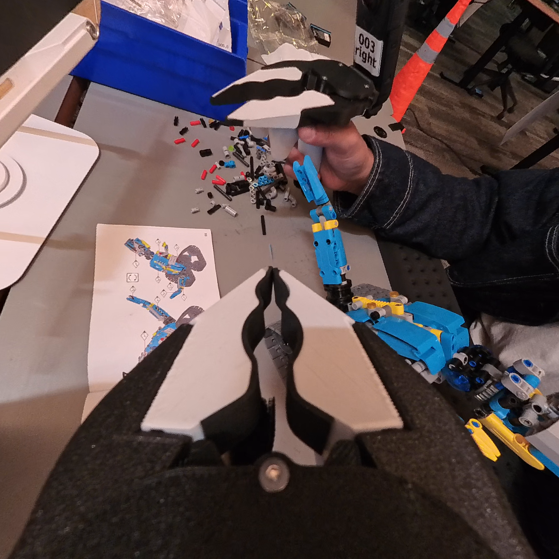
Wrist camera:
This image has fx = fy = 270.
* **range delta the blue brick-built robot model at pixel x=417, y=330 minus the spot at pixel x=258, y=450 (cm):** -5.2
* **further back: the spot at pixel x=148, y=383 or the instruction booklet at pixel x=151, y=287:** instruction booklet at pixel x=151, y=287
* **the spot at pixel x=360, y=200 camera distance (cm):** 39.2
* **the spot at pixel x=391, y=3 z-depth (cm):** 23.5
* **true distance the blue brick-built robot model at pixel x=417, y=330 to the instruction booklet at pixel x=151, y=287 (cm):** 26.4
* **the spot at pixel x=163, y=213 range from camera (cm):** 34.9
